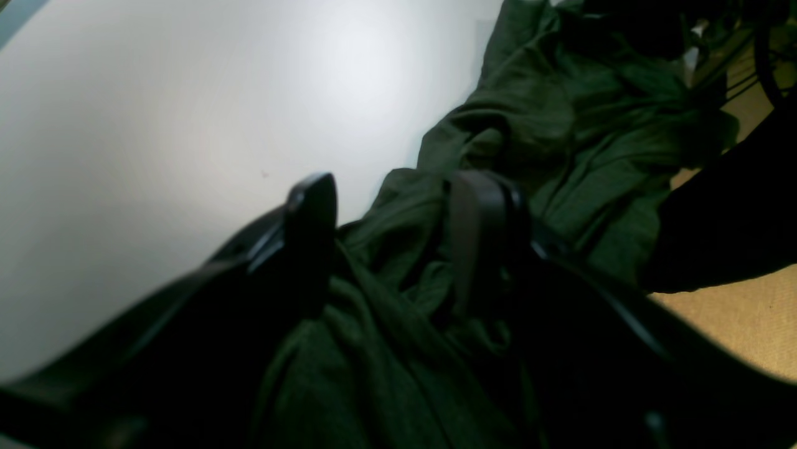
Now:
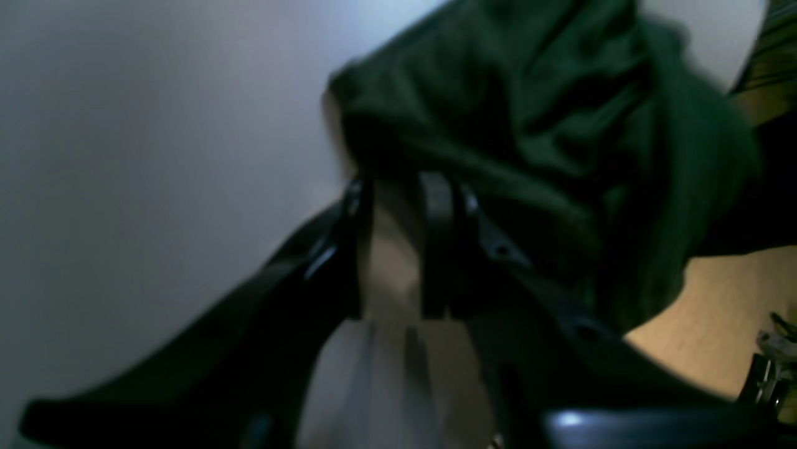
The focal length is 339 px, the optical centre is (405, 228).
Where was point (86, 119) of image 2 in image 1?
out of view
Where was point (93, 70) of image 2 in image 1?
out of view
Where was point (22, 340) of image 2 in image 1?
out of view
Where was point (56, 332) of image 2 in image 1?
out of view
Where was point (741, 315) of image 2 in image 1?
out of view
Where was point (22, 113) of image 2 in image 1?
out of view
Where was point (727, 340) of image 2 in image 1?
out of view
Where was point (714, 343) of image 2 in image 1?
out of view
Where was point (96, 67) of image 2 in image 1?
out of view
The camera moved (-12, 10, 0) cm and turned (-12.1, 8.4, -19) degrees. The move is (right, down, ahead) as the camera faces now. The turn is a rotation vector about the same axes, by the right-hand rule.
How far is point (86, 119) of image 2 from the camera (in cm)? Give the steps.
In image 1: out of view, so can't triangulate
Depth: about 14.4 cm
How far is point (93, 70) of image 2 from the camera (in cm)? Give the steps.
In image 1: out of view, so can't triangulate
Depth: about 14.6 cm
